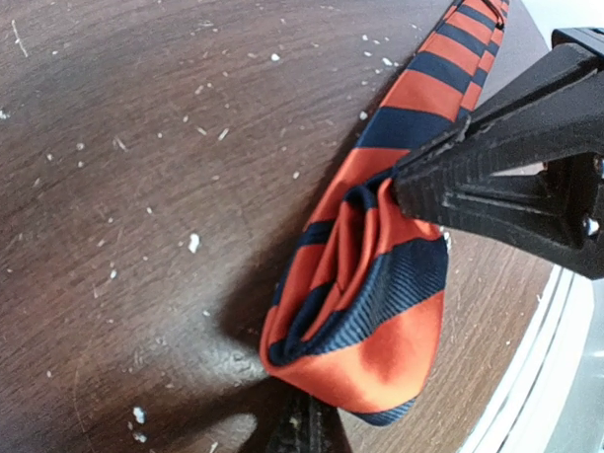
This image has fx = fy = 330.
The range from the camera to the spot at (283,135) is 107 mm.
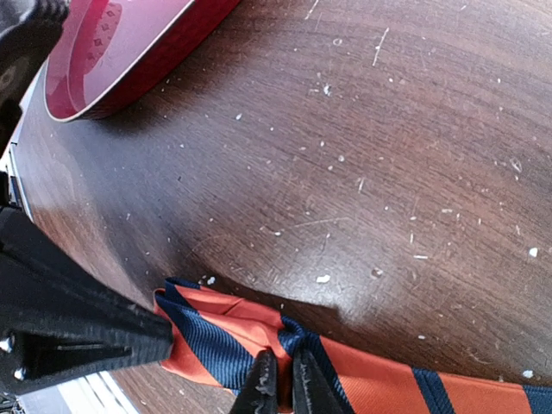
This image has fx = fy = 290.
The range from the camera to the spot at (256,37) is 122 mm.
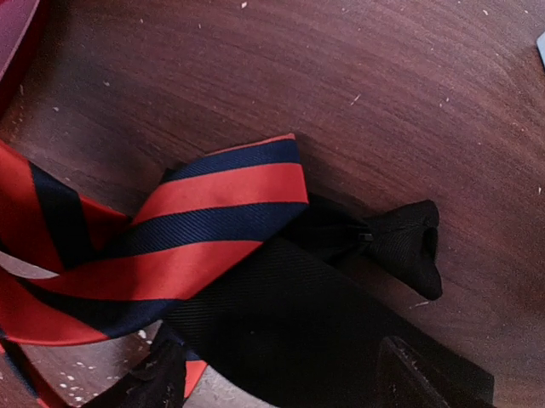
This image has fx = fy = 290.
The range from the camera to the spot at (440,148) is 163 mm.
